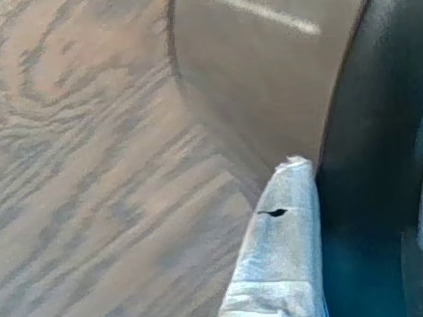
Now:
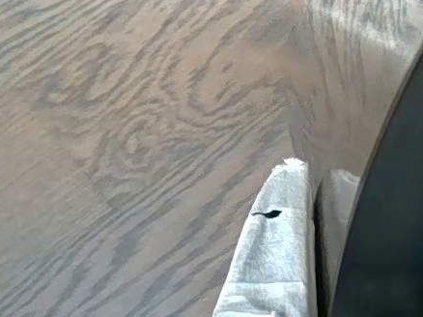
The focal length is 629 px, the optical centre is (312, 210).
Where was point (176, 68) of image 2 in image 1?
[0, 50]
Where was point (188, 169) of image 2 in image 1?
[31, 170]
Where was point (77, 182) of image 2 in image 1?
out of view
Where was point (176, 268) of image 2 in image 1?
[29, 284]
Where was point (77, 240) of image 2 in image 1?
out of view
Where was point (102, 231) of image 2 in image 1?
out of view
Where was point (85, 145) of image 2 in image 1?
out of view
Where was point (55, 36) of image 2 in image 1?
out of view
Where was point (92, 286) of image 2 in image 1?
out of view
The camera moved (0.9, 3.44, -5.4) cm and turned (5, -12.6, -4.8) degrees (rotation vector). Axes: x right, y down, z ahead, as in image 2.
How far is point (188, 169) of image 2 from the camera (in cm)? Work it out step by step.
Same point in image 1: (31, 170)
Lens distortion: small
Without the rotation = (31, 170) rotated by (-5, 12.6, 4.8) degrees = (187, 210)
Parallax in y = 210 − 169 = 41 px
Pixels from centre = 210 − 210 = 0 px
Depth = (focal length × move down − pixels from centre × move ahead) / parallax = (629 × 3.44 − 0 × (-5.4)) / 41 = (2163.76 − 0) / 41 = 2163.76 / 41 = 52.8 cm
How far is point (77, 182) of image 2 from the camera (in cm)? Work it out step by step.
Same point in image 1: out of view, so can't triangulate
Estimated depth ≈ 54.0 cm
